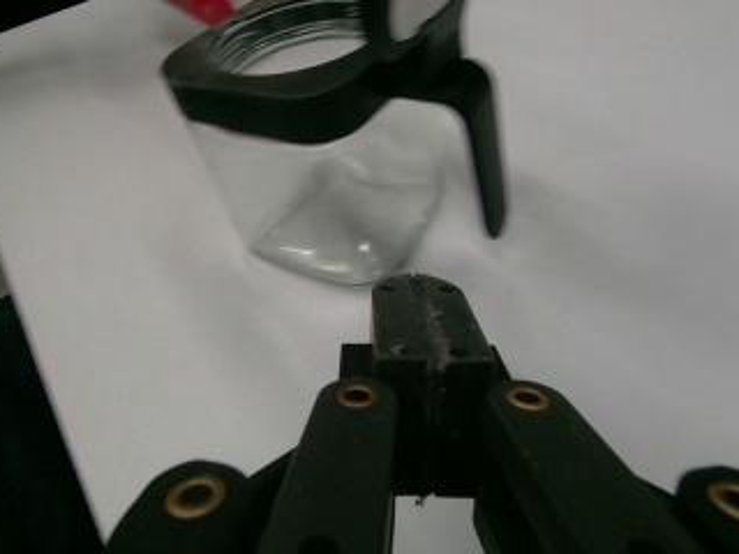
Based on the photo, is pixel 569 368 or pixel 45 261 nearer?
pixel 569 368

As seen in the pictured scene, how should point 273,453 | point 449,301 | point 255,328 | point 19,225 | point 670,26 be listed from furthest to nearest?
point 670,26, point 19,225, point 255,328, point 273,453, point 449,301

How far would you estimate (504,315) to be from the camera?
0.571 feet

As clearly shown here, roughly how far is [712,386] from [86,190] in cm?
29.0

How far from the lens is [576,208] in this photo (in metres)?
0.202

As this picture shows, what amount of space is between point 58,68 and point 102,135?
0.147m

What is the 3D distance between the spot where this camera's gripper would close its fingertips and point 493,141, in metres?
0.064

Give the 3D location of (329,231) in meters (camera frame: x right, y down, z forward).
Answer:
(-0.017, -0.019, 0.212)

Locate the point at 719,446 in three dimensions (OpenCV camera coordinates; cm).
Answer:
(9.4, 4.6, 13.6)

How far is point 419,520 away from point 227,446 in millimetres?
62

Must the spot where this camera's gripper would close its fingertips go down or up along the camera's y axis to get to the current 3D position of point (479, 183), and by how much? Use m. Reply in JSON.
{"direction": "up", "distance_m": 0.035}

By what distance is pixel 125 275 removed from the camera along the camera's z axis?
21.5 centimetres

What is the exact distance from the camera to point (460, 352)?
0.078m

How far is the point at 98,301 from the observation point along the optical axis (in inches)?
8.15

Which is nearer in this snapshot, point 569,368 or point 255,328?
point 569,368

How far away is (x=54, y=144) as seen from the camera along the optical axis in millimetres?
310

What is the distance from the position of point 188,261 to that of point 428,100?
129 millimetres

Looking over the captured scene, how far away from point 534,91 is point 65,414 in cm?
25.7

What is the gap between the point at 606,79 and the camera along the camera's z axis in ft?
0.854

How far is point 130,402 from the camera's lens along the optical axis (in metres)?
0.171

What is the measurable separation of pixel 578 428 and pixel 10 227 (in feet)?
0.956

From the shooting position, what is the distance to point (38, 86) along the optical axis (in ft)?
1.249

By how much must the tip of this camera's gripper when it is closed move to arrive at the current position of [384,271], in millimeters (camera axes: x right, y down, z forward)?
(-1, -9, 81)

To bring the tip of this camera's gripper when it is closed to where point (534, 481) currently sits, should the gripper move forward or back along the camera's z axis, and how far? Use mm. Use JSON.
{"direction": "back", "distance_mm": 58}

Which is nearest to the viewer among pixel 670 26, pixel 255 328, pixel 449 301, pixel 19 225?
pixel 449 301

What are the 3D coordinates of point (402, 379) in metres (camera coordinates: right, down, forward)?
(0.005, 0.016, 0.076)

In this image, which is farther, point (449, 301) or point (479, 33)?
point (479, 33)
